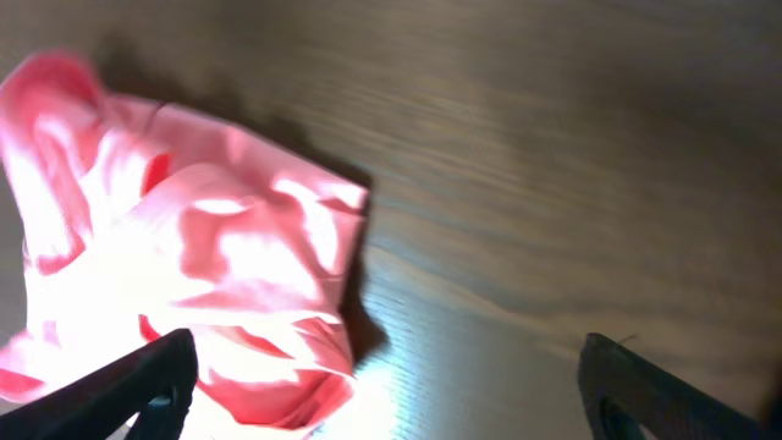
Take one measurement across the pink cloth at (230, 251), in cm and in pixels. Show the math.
True span ≈ 19.2 cm
Edge pixels: (24, 237), (350, 260)
Span in pixels = √((350 - 24)² + (260 - 237)²) = 327 px
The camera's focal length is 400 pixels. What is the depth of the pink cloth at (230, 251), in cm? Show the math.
Distance = focal length × true span / span in pixels = 400 × 19.2 / 327 = 23.5 cm
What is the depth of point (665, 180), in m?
0.21
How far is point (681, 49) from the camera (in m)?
0.21
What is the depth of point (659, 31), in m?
0.21
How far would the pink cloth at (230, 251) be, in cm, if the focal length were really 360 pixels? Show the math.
Distance = focal length × true span / span in pixels = 360 × 19.2 / 327 = 21.1 cm
